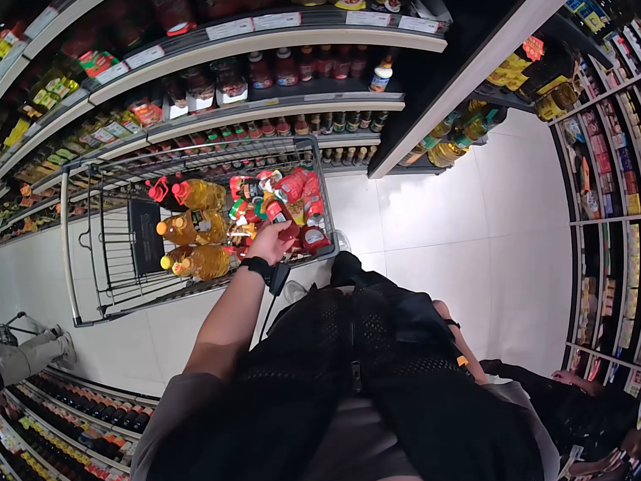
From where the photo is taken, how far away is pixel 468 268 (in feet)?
5.181

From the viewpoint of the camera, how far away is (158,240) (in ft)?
2.666

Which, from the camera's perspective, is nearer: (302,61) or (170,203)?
(302,61)

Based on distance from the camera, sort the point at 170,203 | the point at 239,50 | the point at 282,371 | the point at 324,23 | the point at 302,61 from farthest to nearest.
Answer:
the point at 170,203, the point at 302,61, the point at 239,50, the point at 324,23, the point at 282,371

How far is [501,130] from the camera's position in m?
1.612

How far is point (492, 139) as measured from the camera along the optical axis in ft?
5.295

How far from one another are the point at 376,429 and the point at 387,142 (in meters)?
1.105

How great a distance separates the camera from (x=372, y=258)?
157.2 cm

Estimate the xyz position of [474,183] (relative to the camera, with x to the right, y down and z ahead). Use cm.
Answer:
(110.5, -40.8, 160.0)

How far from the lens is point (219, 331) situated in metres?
0.401

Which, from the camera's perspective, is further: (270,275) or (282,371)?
(270,275)

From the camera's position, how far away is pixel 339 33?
0.405m

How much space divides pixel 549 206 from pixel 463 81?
1.729 metres

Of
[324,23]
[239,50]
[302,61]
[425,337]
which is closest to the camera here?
[425,337]

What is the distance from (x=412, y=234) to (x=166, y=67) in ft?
4.945

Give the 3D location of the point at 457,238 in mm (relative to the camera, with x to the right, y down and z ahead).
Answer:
(907, -15, 1550)

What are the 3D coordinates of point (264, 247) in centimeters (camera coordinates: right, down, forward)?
(-12.2, 1.6, 55.7)

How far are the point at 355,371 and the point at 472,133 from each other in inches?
39.80

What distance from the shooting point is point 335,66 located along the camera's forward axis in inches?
26.83

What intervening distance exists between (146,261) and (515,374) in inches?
83.22

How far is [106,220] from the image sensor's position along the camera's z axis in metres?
0.612

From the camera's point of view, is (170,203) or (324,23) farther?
(170,203)

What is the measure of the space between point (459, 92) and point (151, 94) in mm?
1057
